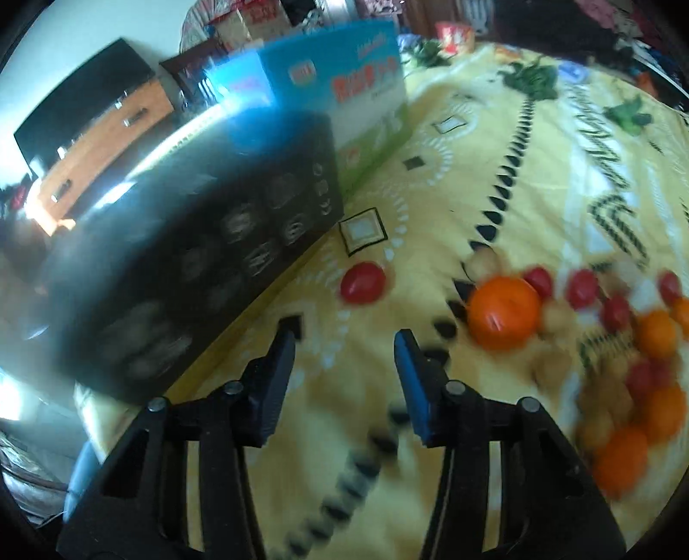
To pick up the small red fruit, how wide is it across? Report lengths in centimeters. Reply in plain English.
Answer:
I'd say 3.0cm.
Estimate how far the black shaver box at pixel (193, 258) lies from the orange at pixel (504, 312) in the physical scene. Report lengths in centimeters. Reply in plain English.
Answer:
Close to 15.1cm.
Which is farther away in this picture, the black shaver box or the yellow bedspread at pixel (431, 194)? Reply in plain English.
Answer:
I think the yellow bedspread.
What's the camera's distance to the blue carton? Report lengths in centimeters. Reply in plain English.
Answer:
Estimated at 16.6cm.
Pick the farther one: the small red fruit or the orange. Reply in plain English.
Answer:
The small red fruit is the more distant one.
